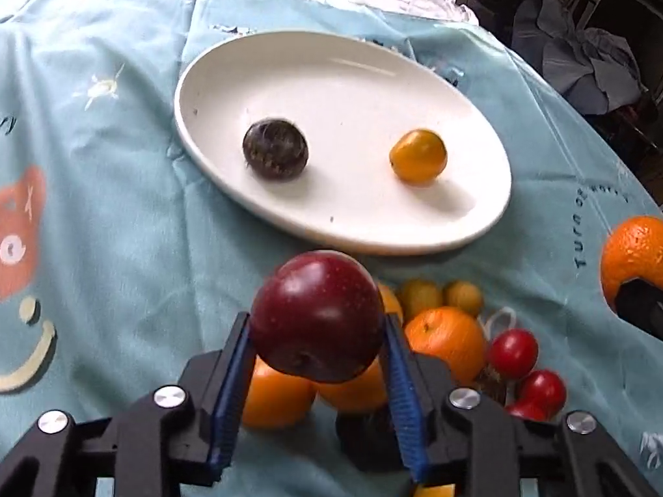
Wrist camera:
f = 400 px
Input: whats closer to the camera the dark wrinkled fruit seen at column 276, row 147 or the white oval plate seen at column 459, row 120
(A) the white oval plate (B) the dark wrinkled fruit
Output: B
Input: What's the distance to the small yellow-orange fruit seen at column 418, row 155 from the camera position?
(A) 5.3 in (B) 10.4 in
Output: B
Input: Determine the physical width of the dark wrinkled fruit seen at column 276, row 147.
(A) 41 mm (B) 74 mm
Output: A
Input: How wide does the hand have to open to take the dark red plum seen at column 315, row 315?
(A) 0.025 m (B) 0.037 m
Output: B
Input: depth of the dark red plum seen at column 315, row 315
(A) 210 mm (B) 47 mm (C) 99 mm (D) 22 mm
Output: C
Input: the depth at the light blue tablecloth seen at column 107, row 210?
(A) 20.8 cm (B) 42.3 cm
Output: A
